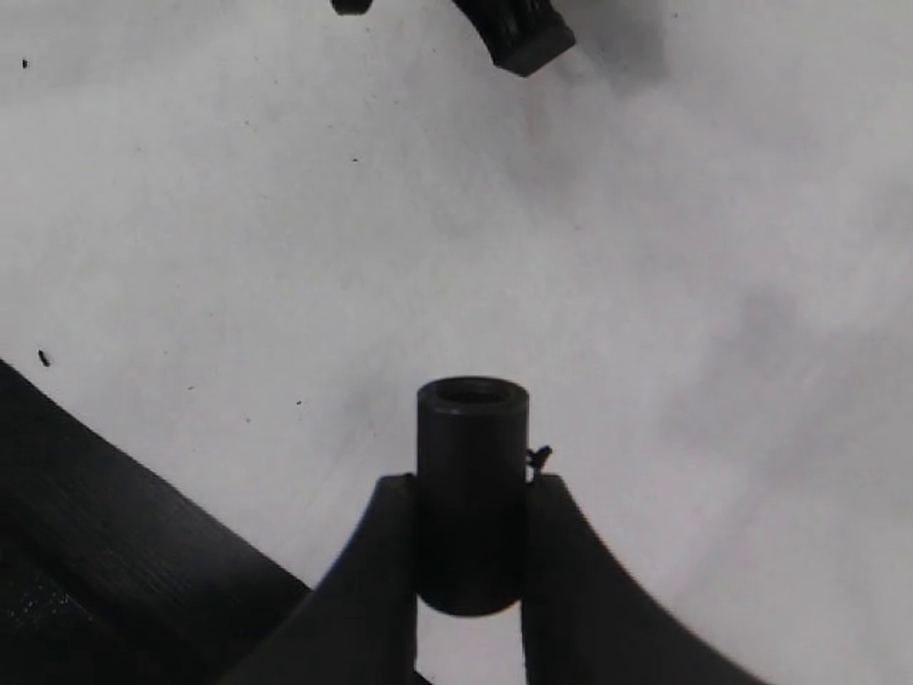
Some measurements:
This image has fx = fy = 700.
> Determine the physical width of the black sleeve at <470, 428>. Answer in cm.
1.7 cm
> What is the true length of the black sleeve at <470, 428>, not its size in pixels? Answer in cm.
3.7 cm
